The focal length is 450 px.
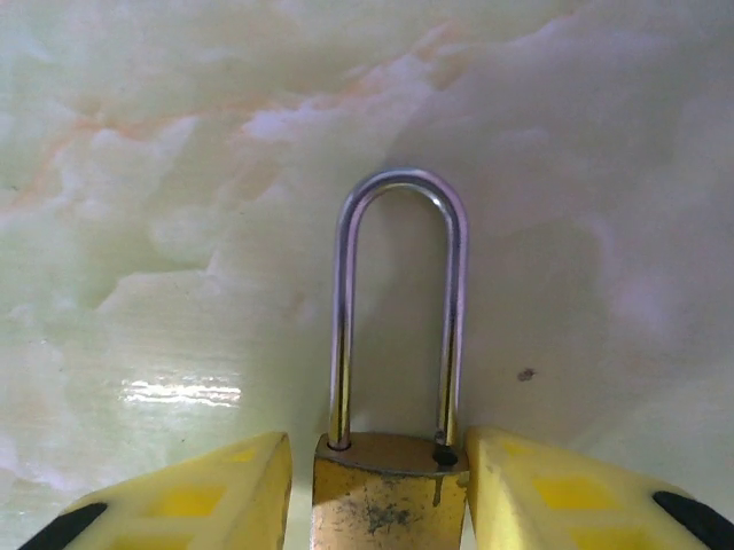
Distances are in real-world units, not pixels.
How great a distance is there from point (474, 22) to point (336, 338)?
0.205 ft

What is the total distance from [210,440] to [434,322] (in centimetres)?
5.6

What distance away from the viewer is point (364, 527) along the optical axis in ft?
0.28

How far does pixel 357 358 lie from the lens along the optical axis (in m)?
0.09

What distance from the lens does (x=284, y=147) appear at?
0.272ft

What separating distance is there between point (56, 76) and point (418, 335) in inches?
3.33

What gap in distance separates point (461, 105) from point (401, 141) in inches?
0.48

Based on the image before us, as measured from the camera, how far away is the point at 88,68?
8.2cm

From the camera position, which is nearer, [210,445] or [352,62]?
[352,62]

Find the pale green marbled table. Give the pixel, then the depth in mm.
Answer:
(172, 172), 86 mm

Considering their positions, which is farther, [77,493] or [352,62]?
[77,493]

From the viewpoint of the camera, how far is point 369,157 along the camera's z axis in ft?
0.27

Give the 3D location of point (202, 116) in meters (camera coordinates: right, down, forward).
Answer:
(-0.031, -0.030, 0.083)

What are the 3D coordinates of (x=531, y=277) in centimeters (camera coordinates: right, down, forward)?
(3.1, 0.0, 8.5)

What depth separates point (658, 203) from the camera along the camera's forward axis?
3.14 inches

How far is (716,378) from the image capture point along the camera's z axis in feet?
0.28

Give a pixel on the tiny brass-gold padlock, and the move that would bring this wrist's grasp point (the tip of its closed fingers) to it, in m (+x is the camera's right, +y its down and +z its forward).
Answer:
(389,507), offset (0.002, 0.007, -0.010)

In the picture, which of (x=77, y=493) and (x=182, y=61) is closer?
(x=182, y=61)

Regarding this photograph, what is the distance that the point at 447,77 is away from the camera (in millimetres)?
78
